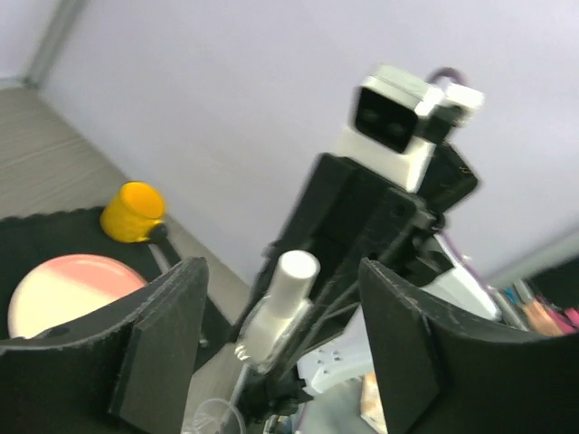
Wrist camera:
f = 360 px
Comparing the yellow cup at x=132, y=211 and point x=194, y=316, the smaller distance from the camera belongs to point x=194, y=316.
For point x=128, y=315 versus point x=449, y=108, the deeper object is point x=449, y=108.
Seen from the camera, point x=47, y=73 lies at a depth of 76.3 cm.
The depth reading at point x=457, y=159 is 26.8 cm.
